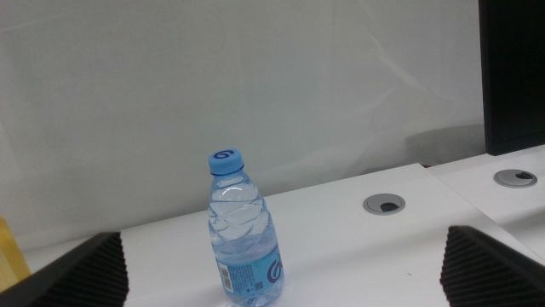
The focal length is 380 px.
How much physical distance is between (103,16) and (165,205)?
300mm

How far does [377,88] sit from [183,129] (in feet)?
1.076

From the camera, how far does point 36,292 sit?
8.2 cm

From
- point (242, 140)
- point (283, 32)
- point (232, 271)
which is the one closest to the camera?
point (232, 271)

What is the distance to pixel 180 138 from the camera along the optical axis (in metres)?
0.602

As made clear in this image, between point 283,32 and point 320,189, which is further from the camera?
point 320,189

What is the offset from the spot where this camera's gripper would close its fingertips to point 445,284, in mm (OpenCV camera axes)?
(47, 7, -1)

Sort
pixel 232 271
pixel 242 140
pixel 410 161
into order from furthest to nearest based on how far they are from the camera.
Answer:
pixel 410 161 → pixel 242 140 → pixel 232 271

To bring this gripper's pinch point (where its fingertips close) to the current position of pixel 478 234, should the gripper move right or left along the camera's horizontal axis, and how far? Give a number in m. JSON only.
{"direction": "right", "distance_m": 0.050}

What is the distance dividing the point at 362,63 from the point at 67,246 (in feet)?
1.811

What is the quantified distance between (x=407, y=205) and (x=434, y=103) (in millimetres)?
237

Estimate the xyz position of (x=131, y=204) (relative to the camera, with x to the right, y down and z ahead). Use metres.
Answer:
(-0.219, 0.078, 0.626)

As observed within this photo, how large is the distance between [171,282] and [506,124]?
444mm

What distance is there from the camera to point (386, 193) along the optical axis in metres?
0.587

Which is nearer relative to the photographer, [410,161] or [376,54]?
[376,54]

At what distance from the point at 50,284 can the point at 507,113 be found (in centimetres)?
50.0

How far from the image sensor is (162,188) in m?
0.627

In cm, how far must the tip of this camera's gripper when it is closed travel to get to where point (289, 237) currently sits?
41.0

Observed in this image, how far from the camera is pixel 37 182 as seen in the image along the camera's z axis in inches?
22.83

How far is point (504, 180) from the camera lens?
1.940 feet

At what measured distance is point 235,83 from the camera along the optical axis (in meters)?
0.586

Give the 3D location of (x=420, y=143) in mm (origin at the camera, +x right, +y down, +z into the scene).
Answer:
(281, -22, 706)

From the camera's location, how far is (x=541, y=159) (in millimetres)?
647

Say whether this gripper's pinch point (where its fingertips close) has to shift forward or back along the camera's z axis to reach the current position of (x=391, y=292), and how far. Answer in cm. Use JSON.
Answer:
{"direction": "forward", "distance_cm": 27.8}

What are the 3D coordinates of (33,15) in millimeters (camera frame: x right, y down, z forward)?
(-301, -181, 499)

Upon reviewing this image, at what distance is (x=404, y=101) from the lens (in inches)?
26.38
